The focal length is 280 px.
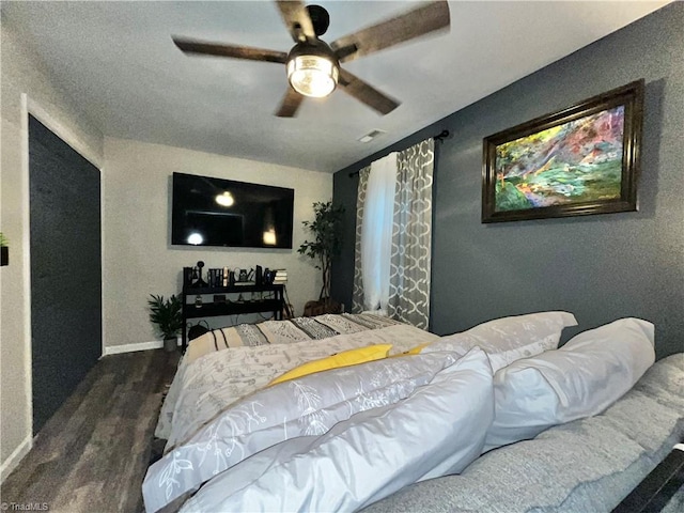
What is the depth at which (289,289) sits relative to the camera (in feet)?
14.0

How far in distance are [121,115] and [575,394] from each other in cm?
368

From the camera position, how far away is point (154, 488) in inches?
25.0

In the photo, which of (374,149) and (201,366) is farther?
(374,149)

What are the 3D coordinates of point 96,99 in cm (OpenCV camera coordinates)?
(-204, -130, 236)

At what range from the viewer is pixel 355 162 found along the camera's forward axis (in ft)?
13.0

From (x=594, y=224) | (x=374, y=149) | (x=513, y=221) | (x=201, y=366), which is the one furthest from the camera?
(x=374, y=149)

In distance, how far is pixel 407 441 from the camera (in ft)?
1.81

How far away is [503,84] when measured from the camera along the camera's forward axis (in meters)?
2.11

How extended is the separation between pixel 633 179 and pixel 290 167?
3633 mm

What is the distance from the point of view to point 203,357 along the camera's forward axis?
1484 millimetres

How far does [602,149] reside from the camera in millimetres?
1627

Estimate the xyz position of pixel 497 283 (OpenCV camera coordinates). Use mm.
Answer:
(1203, 211, 2193)

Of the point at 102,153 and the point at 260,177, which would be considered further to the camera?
the point at 260,177

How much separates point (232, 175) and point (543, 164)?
3.44 m

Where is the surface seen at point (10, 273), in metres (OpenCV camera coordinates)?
(-1.82, 0.09, 1.55)

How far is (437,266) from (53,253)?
307 centimetres

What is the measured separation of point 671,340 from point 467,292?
1.17m

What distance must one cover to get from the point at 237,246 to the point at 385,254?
6.48 ft

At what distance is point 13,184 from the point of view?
1.58 m

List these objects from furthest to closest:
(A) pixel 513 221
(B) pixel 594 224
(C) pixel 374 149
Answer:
(C) pixel 374 149, (A) pixel 513 221, (B) pixel 594 224

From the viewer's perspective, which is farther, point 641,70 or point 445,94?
point 445,94

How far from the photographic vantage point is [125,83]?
2137 mm
